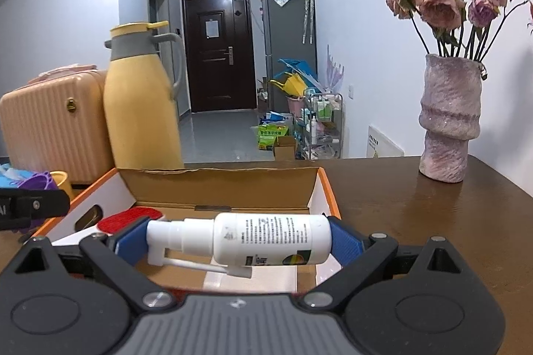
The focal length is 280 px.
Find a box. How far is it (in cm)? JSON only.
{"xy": [284, 147], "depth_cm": 212.3}
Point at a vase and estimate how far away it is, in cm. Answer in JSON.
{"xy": [450, 113], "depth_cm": 37.3}
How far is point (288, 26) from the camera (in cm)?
266.5
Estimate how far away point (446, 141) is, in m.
0.404
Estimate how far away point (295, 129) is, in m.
2.581
